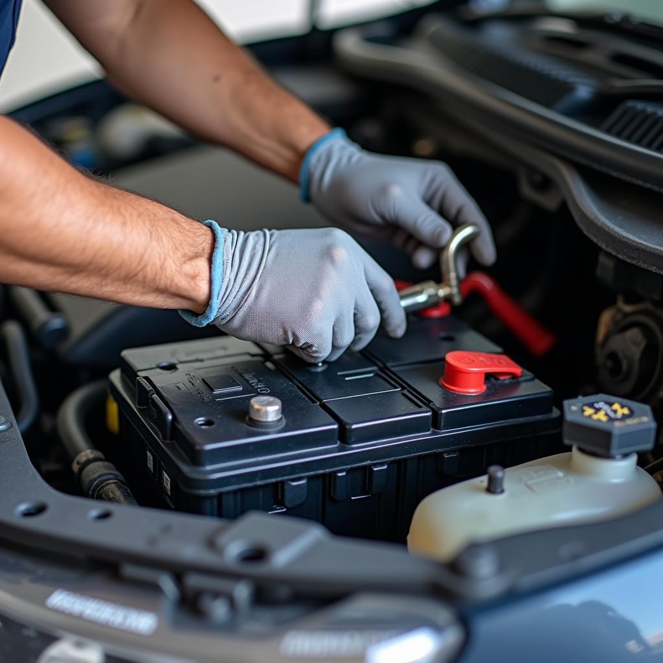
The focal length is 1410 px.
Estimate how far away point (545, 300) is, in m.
1.118
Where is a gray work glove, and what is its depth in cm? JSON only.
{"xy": [300, 291], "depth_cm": 87.3}
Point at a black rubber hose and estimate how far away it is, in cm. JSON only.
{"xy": [84, 449], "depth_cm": 91.7}
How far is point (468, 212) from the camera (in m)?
1.044
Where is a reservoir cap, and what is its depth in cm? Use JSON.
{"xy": [608, 425], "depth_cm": 76.6}
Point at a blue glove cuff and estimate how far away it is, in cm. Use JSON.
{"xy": [215, 280], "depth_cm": 85.6}
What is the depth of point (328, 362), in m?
0.907
